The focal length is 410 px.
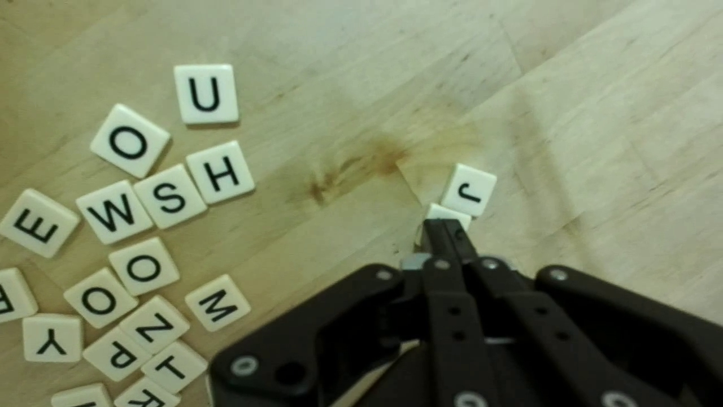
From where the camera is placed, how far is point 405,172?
6.50 inches

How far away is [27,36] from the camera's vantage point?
0.421ft

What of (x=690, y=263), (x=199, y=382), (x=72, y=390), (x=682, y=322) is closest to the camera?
(x=199, y=382)

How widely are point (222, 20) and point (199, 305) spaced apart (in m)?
0.10

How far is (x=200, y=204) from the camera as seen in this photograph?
0.15 meters

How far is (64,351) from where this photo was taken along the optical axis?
0.16 metres

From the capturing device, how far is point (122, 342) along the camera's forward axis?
16.0 centimetres

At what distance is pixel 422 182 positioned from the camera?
0.17 m

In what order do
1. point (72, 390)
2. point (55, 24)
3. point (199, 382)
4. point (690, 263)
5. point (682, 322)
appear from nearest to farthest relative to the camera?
point (199, 382) → point (682, 322) → point (55, 24) → point (72, 390) → point (690, 263)

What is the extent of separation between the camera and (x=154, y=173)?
0.15m

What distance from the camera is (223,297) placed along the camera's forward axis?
0.534 ft

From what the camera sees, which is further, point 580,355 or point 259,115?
point 259,115

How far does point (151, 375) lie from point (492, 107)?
0.17 metres

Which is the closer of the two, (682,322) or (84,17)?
(682,322)

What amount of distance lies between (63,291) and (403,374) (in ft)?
0.45

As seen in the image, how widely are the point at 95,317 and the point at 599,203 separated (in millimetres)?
213

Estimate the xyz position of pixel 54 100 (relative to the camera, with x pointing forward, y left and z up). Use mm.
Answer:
(135, 101, 34)

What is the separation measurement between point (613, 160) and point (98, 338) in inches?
8.86

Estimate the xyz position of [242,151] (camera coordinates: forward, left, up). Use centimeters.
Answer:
(15.1, 4.4, 1.9)

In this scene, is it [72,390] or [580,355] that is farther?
[72,390]

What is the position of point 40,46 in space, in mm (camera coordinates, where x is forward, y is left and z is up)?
(130, 101, 50)

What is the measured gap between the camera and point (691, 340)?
3.68 inches

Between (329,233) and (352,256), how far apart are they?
0.048 ft
